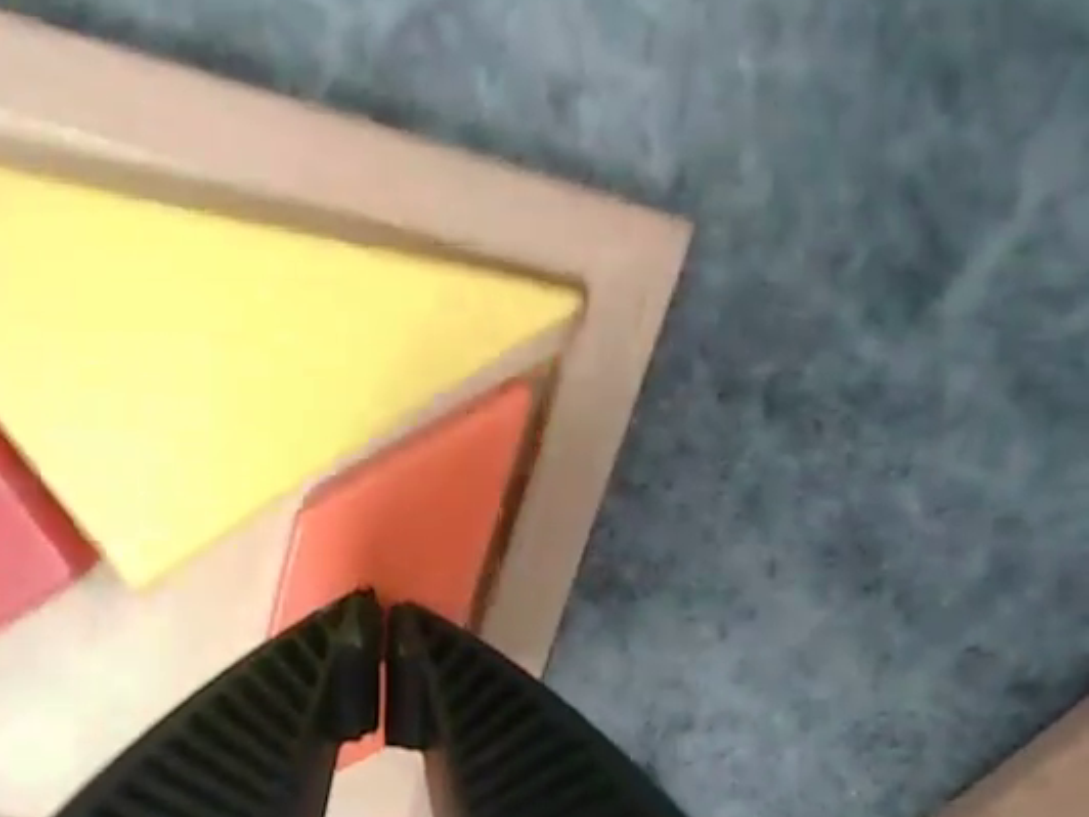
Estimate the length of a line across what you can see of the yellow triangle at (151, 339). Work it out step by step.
Physical span ~ 4.5 cm
Edges: (106, 554), (179, 207)
Span in the image = sqrt((179 - 106)**2 + (554 - 207)**2) = 355 px
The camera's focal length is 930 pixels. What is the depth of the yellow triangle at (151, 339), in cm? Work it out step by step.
Depth = focal length * physical span / span in the image = 930 * 4.5 / 355 = 11.8 cm
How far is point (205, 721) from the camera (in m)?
0.098
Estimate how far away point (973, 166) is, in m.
0.113
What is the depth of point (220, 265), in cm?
11.1
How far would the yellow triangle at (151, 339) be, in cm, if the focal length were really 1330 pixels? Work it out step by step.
Depth = focal length * physical span / span in the image = 1330 * 4.5 / 355 = 16.9 cm
